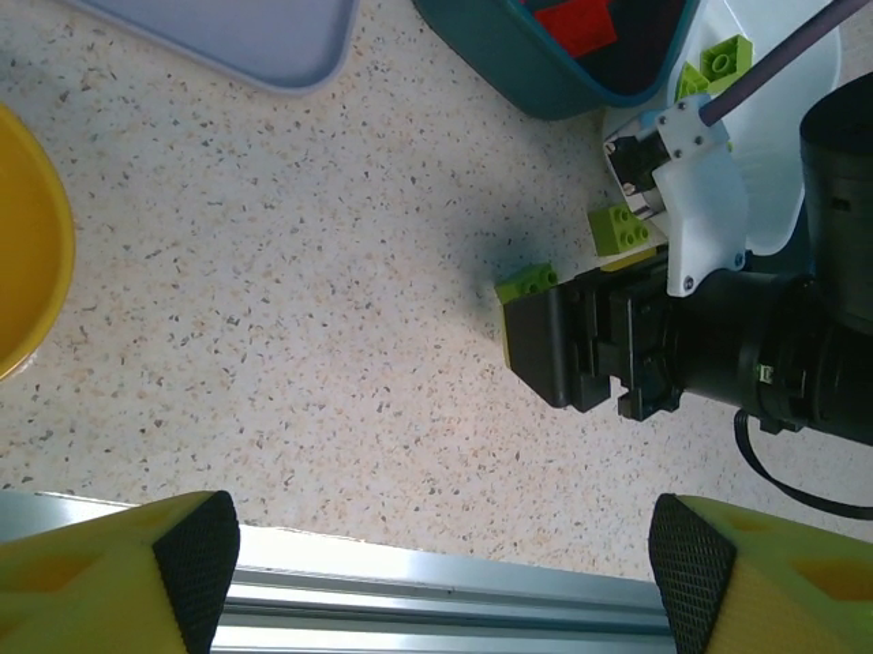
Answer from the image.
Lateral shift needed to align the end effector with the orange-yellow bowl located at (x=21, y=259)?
5.5 inches left
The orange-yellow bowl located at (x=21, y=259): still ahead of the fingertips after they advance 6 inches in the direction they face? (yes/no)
no
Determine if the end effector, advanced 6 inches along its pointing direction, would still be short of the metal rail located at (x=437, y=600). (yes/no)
no
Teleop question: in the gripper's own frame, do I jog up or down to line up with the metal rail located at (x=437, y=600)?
down
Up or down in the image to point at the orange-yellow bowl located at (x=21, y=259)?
up
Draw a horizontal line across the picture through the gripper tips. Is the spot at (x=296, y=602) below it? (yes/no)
yes
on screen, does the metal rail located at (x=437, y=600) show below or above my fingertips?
below
